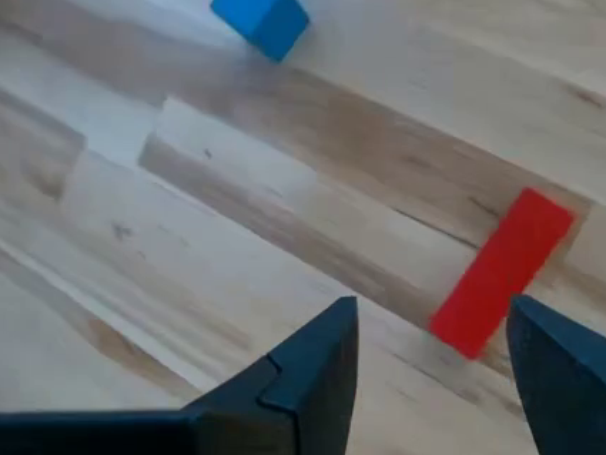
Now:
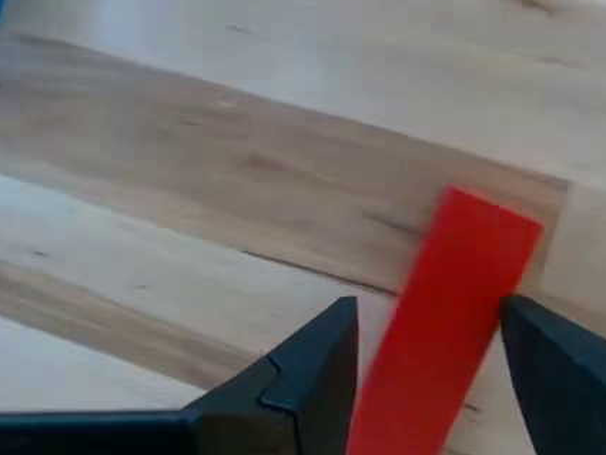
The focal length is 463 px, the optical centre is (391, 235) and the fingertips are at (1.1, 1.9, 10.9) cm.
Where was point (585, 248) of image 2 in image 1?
[597, 242]
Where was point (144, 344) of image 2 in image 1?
[321, 255]
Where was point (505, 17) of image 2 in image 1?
[569, 104]
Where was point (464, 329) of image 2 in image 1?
[513, 276]
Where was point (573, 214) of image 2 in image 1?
[593, 220]
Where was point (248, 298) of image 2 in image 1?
[391, 237]
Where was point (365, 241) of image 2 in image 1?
[468, 215]
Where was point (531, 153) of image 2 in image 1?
[573, 180]
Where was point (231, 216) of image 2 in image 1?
[391, 188]
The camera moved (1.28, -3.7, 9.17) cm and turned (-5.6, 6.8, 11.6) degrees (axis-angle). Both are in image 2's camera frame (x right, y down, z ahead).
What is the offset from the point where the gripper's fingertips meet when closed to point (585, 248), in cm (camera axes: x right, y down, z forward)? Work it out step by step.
In image 1: (597, 242)
Lens distortion: small
Corrected for the turn = (597, 242) rotated by (5.6, -6.8, -11.6) degrees = (529, 163)
Disparity in y = 163 − 248 = -85 px
Pixels from centre = 163 − 235 = -72 px
Depth = (focal length × move down − pixels from centre × move ahead) ÷ disparity = (463 × (-3.7) − (-72) × 9.17) ÷ (-85) = (-1713.1 − (-660.24)) ÷ (-85) = -1052.86 ÷ (-85) = 12.4 cm
Right of the camera = (x − centre x) × depth ÷ focal length = (585 − 391) × 12.4 ÷ 463 = 5.2 cm
Down from the camera = (y − centre y) × depth ÷ focal length = (248 − 235) × 12.4 ÷ 463 = 0.3 cm
From the fingertips = (right, down, depth) − fingertips = (5.2, 0.3, 12.4) − (1.1, 1.9, 10.9) = (4.1, -1.6, 1.5) cm
Between the fingers? no
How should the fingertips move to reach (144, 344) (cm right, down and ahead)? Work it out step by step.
In image 1: (321, 255)
Lens distortion: small
Corrected for the turn = (321, 255) rotated by (5.6, -6.8, -11.6) degrees = (265, 230)
Disparity in x = 265 − 144 = 121 px
Pixels from centre = 265 − 391 = -126 px
Depth = (focal length × move right − pixels from centre × move ahead) ÷ disparity = (463 × 1.28 − (-126) × 9.17) ÷ 121 = (592.64 − (-1155.42)) ÷ 121 = 1748.06 ÷ 121 = 14.4 cm
Right of the camera = (x − centre x) × depth ÷ focal length = (144 − 391) × 14.4 ÷ 463 = -7.7 cm
Down from the camera = (y − centre y) × depth ÷ focal length = (344 − 235) × 14.4 ÷ 463 = 3.4 cm
From the fingertips = (right, down, depth) − fingertips = (-7.7, 3.4, 14.4) − (1.1, 1.9, 10.9) = (-8.8, 1.5, 3.5) cm
Between the fingers? no
